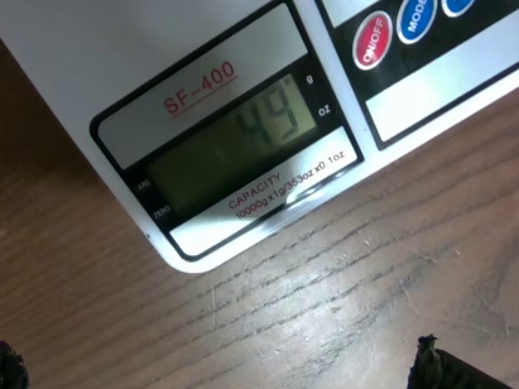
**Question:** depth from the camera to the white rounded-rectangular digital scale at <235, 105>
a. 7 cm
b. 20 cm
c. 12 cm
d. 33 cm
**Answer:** c. 12 cm

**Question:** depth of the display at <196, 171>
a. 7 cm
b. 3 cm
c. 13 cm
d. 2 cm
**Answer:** c. 13 cm

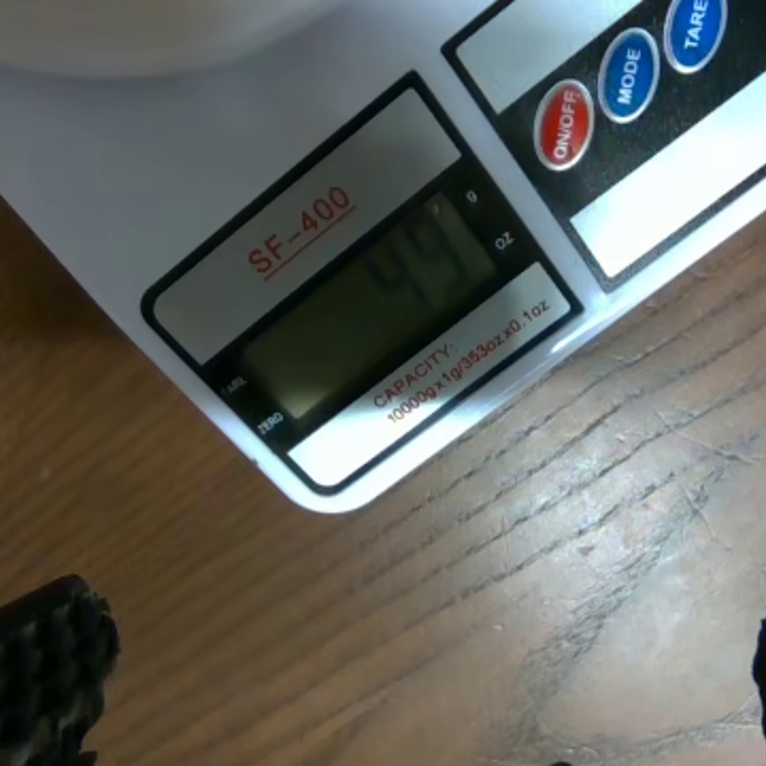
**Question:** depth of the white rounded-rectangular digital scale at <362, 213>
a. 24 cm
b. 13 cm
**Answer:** b. 13 cm

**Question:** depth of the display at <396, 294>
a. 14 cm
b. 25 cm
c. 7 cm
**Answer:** a. 14 cm

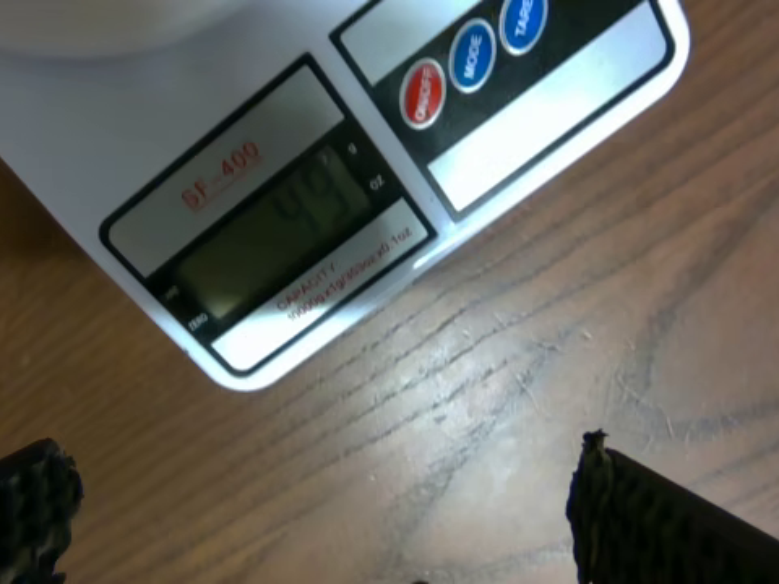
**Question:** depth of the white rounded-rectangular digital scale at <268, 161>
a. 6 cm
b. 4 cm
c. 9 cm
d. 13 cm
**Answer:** d. 13 cm

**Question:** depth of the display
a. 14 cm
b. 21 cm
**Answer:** a. 14 cm

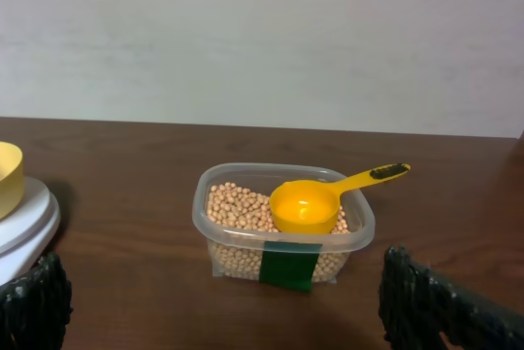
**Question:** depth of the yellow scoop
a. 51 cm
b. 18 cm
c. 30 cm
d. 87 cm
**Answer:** c. 30 cm

